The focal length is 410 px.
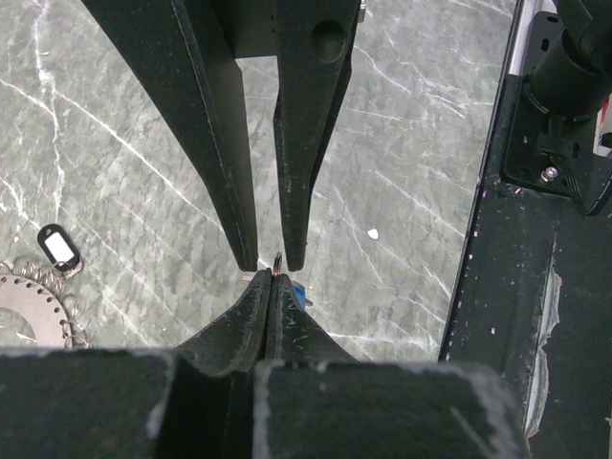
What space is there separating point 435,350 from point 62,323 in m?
0.29

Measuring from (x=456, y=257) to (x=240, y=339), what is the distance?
0.29 metres

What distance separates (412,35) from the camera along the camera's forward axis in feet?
1.39

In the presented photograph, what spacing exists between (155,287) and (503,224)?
291mm

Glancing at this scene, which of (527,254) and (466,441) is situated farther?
(527,254)

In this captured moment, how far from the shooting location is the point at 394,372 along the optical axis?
0.110 ft

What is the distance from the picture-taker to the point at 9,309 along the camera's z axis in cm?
32.3

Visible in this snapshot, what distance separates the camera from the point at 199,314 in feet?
1.06

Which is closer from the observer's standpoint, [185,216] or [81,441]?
[81,441]

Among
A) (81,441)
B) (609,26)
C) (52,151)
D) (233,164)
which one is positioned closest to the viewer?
(81,441)

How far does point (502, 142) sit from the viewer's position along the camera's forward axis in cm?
37.4

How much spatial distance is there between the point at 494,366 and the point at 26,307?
1.199ft

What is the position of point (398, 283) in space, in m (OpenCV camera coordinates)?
(0.073, 0.043, 0.331)

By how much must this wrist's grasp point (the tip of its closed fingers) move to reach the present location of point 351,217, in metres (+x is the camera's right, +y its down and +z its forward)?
(0.049, -0.028, 0.203)

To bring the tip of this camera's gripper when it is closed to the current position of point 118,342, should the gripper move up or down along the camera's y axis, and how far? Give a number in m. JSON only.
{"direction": "down", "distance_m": 0.070}

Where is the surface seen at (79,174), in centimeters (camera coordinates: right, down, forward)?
(-20.6, -5.0, 36.8)

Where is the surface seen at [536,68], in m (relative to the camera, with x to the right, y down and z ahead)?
(0.204, -0.143, 0.371)

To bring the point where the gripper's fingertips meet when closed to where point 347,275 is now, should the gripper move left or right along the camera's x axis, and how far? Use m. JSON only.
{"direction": "right", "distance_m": 0.044}

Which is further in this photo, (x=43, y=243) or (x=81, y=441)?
(x=43, y=243)

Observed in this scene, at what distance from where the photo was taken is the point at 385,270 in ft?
1.10

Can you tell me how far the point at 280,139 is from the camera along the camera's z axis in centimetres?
11.0

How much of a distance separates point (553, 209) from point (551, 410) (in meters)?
0.16

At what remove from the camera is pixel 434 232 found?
347 mm

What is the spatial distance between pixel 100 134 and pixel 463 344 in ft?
1.20

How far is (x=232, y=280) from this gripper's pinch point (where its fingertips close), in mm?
191

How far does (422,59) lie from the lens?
0.41m

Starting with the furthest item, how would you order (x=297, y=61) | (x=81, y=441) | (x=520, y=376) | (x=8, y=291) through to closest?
1. (x=8, y=291)
2. (x=520, y=376)
3. (x=297, y=61)
4. (x=81, y=441)
